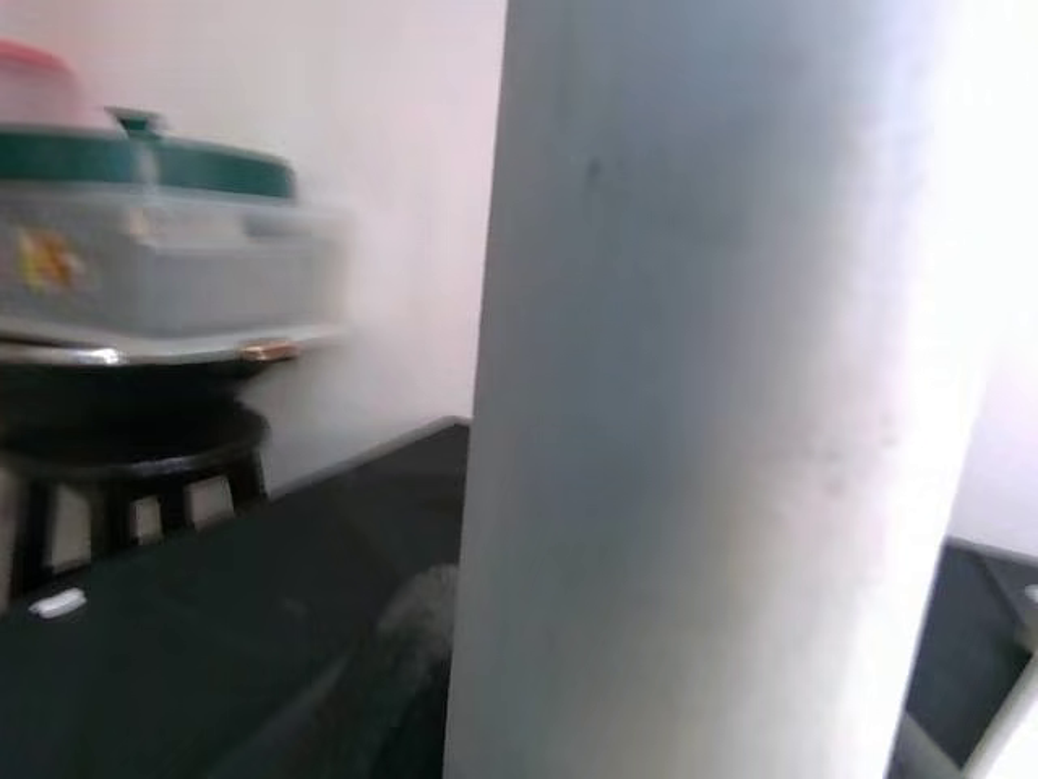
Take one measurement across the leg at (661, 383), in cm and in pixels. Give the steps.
True size ≈ 4.4 cm
Opposite edges: (477, 370), (980, 406)
Apparent size = √((980 − 477)² + (406 − 370)²) = 504 px
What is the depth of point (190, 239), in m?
0.644
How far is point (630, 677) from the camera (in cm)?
5.6
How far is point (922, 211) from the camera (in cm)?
4.8
